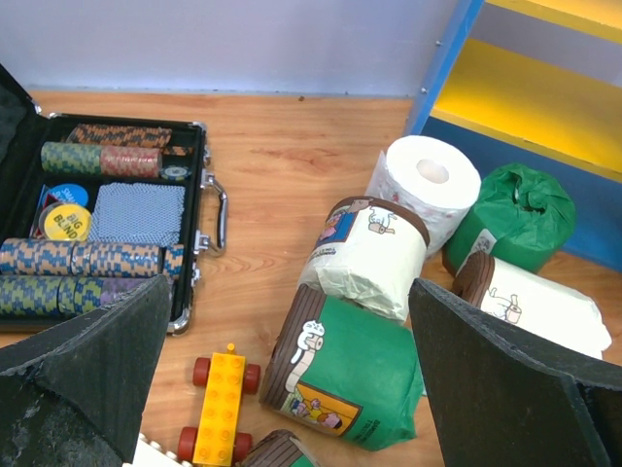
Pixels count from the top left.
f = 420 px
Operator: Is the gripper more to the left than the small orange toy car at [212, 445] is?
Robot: No.
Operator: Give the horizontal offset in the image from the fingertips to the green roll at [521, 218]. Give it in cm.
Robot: 23.8 centimeters right.
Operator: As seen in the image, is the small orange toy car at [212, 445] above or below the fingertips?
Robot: Below.
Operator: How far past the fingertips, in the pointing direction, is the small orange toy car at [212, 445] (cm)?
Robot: 0.5 centimeters.
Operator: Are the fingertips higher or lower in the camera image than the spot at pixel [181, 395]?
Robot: Higher.
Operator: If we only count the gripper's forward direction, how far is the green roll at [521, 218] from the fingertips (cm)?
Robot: 20.8 centimeters.
